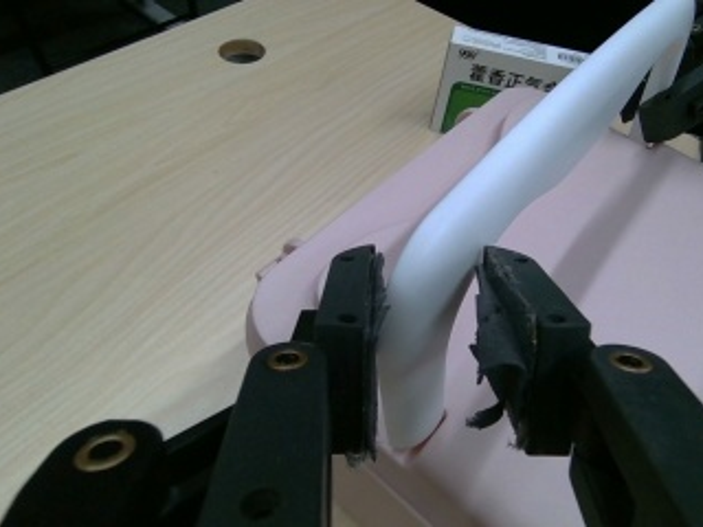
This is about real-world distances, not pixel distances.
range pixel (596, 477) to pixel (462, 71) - 401mm
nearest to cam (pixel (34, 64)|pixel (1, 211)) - pixel (1, 211)
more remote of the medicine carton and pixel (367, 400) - the medicine carton
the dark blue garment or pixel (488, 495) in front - not found
